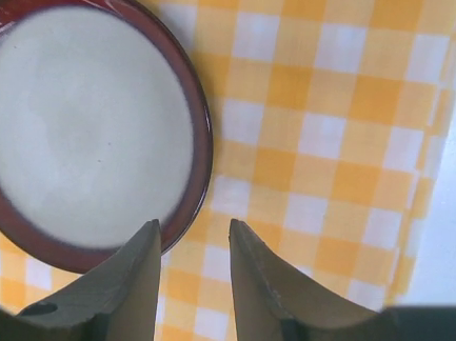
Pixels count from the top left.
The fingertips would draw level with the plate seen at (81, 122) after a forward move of 13.2cm.
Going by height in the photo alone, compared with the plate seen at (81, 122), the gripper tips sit lower.
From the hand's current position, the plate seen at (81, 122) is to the left.
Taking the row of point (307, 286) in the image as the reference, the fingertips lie above it.
